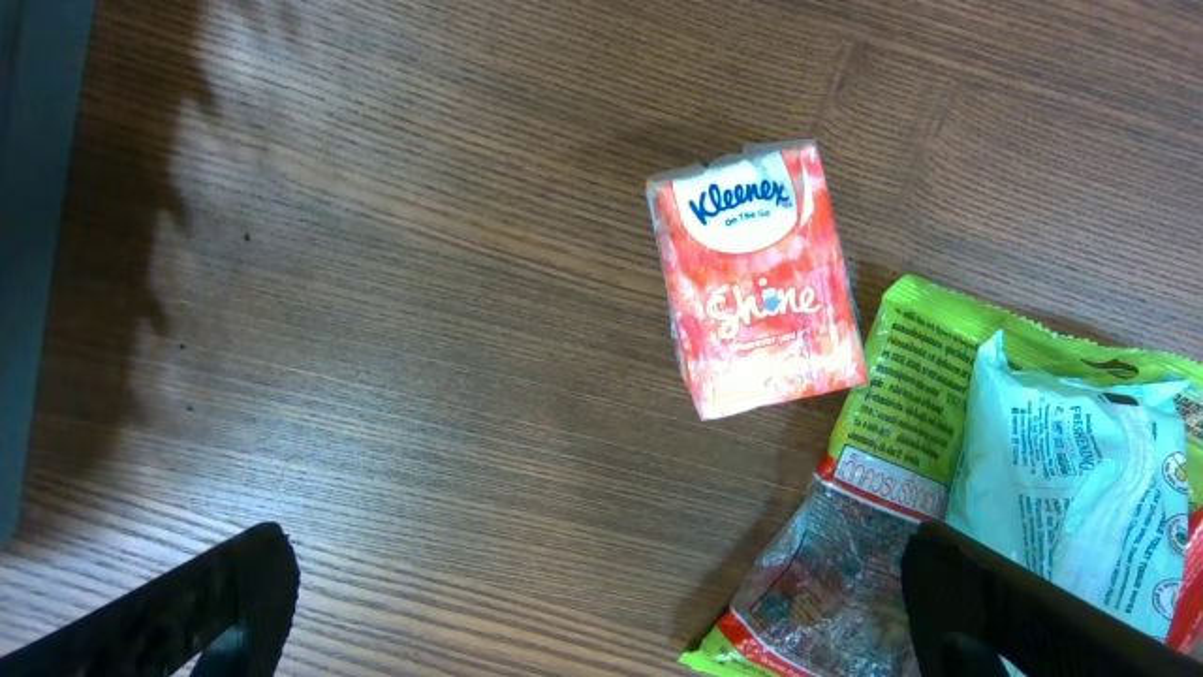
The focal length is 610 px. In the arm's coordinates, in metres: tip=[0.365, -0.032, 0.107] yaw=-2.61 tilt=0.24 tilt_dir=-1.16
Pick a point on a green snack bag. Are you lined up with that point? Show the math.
Green snack bag: at (812, 621)
Where the gripper would land: (591, 360)
Gap right in the picture ≈ 0.079 m
Gap up in the picture ≈ -0.089 m
Picture right, in the arm's axes = (cos(yaw), sin(yaw)) = (cos(-2.61), sin(-2.61)) = (-0.862, -0.507)
Picture up, in the arm's axes = (-sin(yaw), cos(yaw)) = (0.507, -0.862)
Move = gap right × picture right + gap up × picture up = 0.079 × (-0.862, -0.507) + (-0.089) × (0.507, -0.862) = (-0.113, 0.037) m
Goal = tip + move = (0.365, -0.032) + (-0.113, 0.037) = (0.252, 0.005) m
Distance to move = √((-0.113)² + 0.037²) = 0.119 m
Lined up (within 0.02 m)? 0.119 ≥ 0.02, so no
